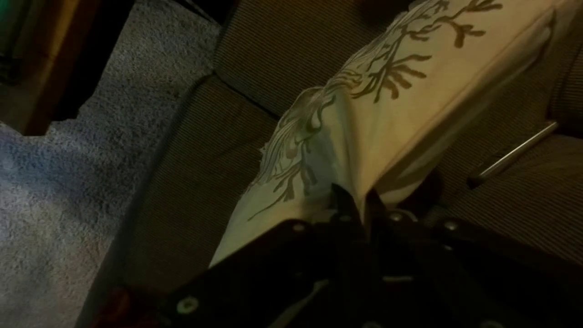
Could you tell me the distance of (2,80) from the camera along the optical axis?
14.95 inches

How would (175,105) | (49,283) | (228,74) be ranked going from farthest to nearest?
(49,283)
(175,105)
(228,74)

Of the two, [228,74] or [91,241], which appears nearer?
[228,74]

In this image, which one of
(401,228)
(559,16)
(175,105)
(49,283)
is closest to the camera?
(401,228)

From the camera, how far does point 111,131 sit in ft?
3.849

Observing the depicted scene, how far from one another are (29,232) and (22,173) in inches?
9.02

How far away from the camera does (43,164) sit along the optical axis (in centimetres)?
123.1

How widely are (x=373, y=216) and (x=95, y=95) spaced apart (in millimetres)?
1287

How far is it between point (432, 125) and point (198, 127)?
0.583 metres

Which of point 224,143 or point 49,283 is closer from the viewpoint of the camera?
point 224,143

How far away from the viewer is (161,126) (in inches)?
44.99

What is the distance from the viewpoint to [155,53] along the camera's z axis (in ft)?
3.686

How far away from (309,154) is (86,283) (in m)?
1.418

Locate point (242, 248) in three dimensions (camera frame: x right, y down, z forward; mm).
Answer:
(-17, 27, 109)

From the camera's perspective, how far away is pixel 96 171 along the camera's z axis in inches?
47.28

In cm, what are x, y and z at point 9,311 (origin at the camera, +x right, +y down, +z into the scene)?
(-114.7, 58.7, 135.2)

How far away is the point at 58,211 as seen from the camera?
1.249m

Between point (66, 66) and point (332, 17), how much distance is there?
1.424 ft

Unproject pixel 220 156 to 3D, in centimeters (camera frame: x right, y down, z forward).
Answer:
(-15.0, -2.1, 68.5)

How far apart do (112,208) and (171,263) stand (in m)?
0.629

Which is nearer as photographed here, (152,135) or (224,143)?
(224,143)

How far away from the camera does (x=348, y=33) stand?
61.6 cm

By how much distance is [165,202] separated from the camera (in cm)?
70.6
